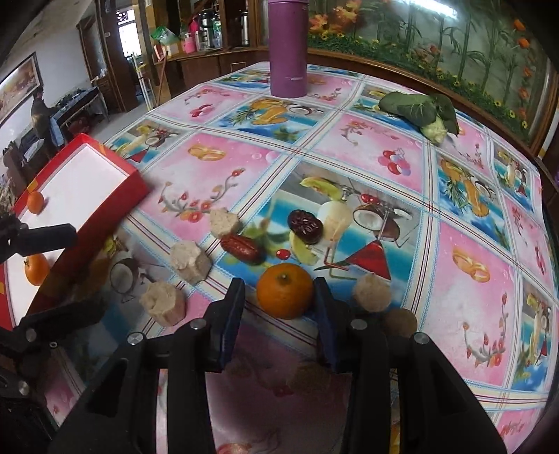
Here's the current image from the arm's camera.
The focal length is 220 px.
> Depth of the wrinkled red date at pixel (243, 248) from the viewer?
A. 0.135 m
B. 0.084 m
A
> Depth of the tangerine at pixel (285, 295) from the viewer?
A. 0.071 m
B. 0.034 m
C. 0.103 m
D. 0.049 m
C
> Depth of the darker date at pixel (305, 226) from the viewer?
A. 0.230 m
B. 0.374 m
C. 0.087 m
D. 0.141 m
D
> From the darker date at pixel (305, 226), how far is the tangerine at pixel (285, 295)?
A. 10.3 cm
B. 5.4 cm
B
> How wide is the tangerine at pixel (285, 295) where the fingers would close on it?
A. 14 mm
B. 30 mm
B
